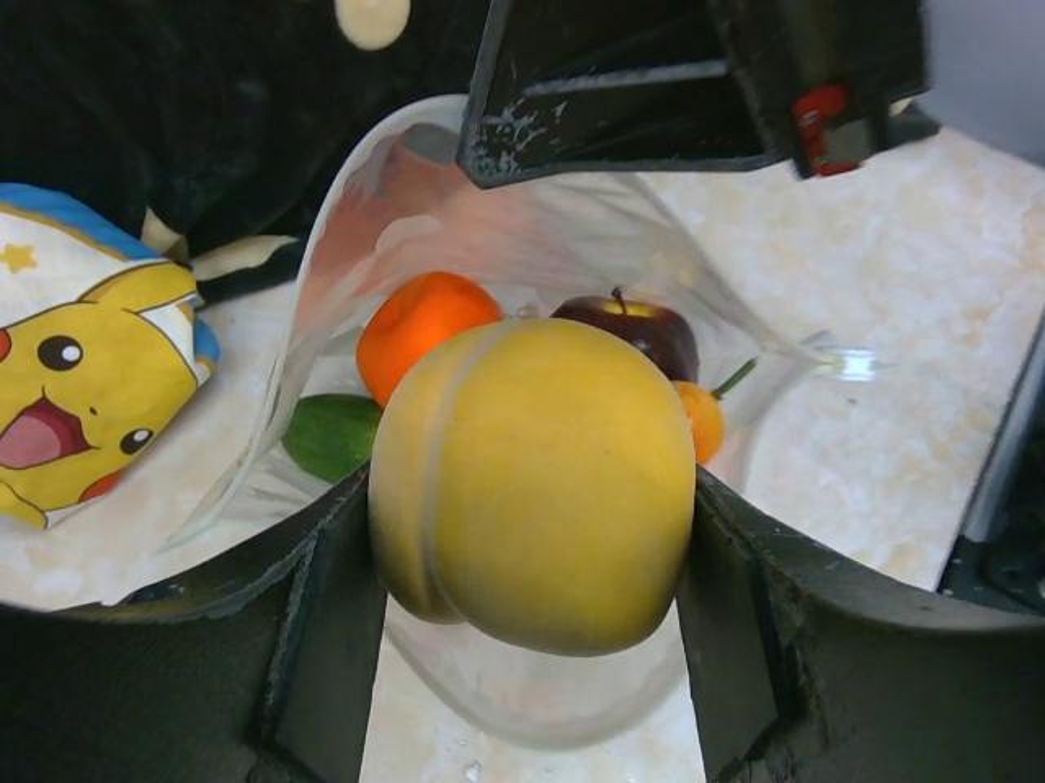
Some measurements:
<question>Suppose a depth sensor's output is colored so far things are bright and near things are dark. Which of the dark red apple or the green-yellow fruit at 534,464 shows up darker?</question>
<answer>The green-yellow fruit.</answer>
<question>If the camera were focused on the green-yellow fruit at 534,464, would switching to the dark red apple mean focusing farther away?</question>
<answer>Yes.</answer>
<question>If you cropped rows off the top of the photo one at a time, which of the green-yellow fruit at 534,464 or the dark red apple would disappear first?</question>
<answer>The dark red apple.</answer>
